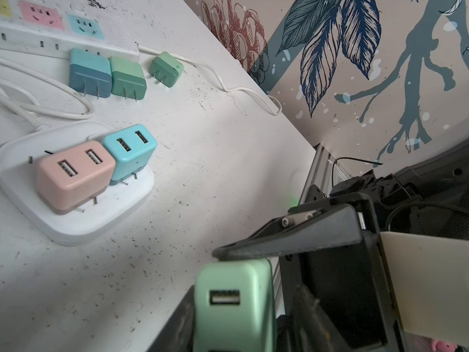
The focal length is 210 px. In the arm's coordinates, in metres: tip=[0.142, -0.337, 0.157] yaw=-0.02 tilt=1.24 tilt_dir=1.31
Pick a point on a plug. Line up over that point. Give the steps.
Plug: pixel (234, 309)
Spot straight below the gripper: (245, 295)
Error right in the picture ≈ -0.015 m
Error up in the picture ≈ -0.008 m
Picture right, in the arm's axes = (cos(yaw), sin(yaw)) = (cos(-0.02), sin(-0.02)) = (1.000, -0.020)
Picture up, in the arm's axes = (-sin(yaw), cos(yaw)) = (0.020, 1.000)
Move = error right × picture right + error up × picture up = -0.015 × (1.000, -0.020) + (-0.008) × (0.020, 1.000) = (-0.015, -0.008) m
Target = tip + move = (0.142, -0.337) + (-0.015, -0.008) = (0.127, -0.345) m
Distance to move = √((-0.015)² + (-0.008)²) = 0.017 m
Lined up before the move (within 0.02 m)? 0.017 < 0.02, so yes
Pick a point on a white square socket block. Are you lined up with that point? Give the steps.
White square socket block: pixel (19, 147)
Spot straight below the gripper: (245, 295)
Error right in the picture ≈ -0.145 m
Error up in the picture ≈ 0.105 m
Picture right, in the arm's axes = (cos(yaw), sin(yaw)) = (cos(-0.02), sin(-0.02)) = (1.000, -0.020)
Picture up, in the arm's axes = (-sin(yaw), cos(yaw)) = (0.020, 1.000)
Move = error right × picture right + error up × picture up = -0.145 × (1.000, -0.020) + 0.105 × (0.020, 1.000) = (-0.143, 0.108) m
Target = tip + move = (0.142, -0.337) + (-0.143, 0.108) = (-0.001, -0.229) m
Distance to move = √((-0.143)² + 0.108²) = 0.179 m
Lined up (within 0.02 m)? 0.179 ≥ 0.02, so no
